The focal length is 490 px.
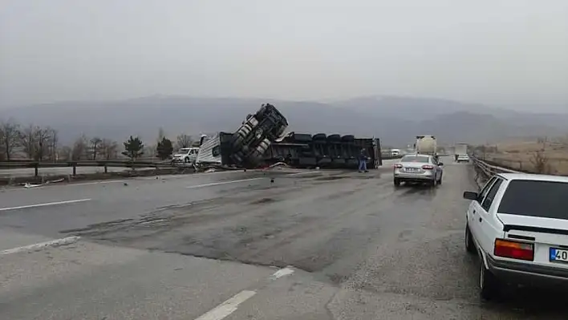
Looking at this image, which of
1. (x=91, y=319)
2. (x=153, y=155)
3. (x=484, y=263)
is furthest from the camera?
(x=153, y=155)

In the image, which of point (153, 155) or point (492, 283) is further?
point (153, 155)

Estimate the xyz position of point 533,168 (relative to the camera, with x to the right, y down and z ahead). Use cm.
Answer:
(1221, 43, 2397)

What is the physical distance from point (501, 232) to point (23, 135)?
238 feet

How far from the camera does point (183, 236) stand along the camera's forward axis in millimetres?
8984

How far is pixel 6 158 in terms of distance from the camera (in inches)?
1932

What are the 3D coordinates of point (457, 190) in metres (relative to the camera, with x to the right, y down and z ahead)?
(7.29, 1.28, 20.61)

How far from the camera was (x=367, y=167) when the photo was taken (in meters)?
41.3

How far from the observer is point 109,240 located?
8.48 metres

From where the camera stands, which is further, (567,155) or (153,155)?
(153,155)

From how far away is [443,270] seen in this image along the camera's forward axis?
691 cm

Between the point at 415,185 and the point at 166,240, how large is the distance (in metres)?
16.5

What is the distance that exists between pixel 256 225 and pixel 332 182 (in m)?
14.4

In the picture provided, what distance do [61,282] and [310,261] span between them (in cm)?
335

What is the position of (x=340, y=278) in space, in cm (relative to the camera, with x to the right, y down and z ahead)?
(74, 155, 642)

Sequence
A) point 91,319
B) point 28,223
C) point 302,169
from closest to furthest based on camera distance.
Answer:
point 91,319 → point 28,223 → point 302,169

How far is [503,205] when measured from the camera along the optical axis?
5.83 metres

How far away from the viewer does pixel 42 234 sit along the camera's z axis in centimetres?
880

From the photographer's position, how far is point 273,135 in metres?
39.2

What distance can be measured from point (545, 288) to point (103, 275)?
16.7 ft

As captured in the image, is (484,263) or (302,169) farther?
(302,169)

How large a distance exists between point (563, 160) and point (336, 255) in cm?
2543

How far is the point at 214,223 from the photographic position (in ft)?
34.8
